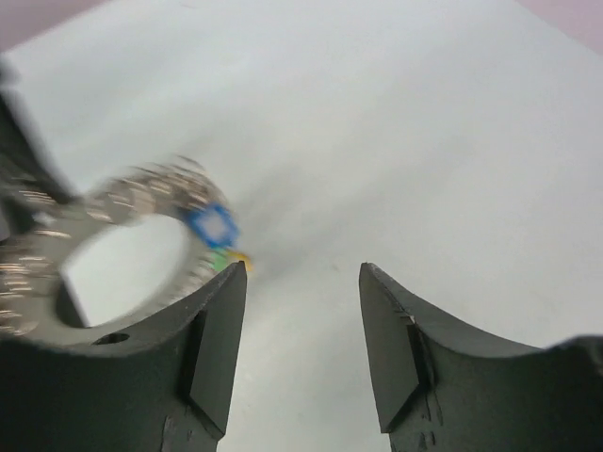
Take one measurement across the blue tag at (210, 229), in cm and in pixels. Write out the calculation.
True size ≈ 2.5 cm
Opposite edges: (200, 239), (229, 214)
Size in the image = √((229 − 200)² + (239 − 214)²) = 38 px
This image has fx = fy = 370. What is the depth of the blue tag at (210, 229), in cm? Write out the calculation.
Depth = focal length × true size / size in the image = 370 × 2.5 / 38 = 24.3 cm
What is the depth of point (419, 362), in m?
0.07
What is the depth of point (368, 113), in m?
0.47
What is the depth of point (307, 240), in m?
0.41
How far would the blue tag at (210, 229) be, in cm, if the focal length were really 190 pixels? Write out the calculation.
Depth = focal length × true size / size in the image = 190 × 2.5 / 38 = 12.5 cm
